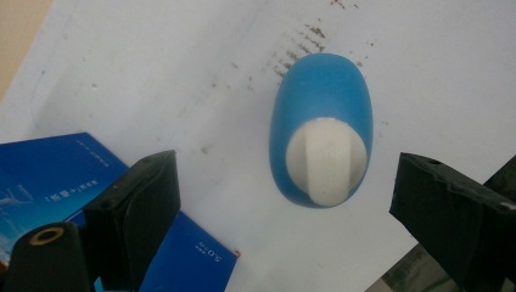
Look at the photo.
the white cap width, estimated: 3.2 centimeters.
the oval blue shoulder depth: 12.4 centimeters.
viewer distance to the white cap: 10.1 centimeters.
